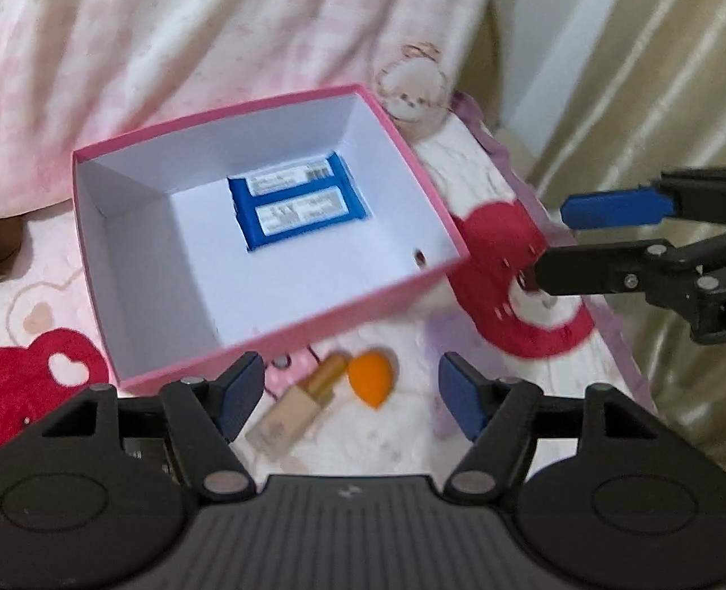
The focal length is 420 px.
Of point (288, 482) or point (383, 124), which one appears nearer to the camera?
point (288, 482)

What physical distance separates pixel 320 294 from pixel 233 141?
173 mm

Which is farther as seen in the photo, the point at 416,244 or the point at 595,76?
the point at 595,76

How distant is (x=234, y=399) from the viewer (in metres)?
0.109

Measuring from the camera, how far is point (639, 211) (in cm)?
17.0

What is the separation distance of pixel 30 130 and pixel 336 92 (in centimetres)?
30.0

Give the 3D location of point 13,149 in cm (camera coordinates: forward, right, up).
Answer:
(26.3, -31.4, 12.8)

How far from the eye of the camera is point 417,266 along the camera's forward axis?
0.387 m

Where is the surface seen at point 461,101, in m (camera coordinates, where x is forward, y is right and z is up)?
(0.545, 0.144, 0.275)

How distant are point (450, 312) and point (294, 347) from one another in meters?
0.162

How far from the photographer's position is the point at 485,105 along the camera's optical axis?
826 millimetres

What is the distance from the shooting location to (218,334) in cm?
34.9

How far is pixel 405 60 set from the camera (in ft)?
1.365

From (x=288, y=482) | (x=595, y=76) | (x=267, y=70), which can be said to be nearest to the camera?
(x=288, y=482)

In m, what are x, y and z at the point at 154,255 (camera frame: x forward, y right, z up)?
(0.362, -0.197, 0.036)

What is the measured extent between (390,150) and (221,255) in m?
0.186

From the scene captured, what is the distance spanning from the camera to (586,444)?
7.0 cm

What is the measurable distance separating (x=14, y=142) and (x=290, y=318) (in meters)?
0.310

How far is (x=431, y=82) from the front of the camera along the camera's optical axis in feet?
1.492

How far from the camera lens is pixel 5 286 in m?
0.304

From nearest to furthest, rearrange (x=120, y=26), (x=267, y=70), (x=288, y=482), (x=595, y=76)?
(x=288, y=482), (x=120, y=26), (x=267, y=70), (x=595, y=76)

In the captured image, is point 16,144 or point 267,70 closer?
point 16,144

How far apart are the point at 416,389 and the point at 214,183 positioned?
28.5cm
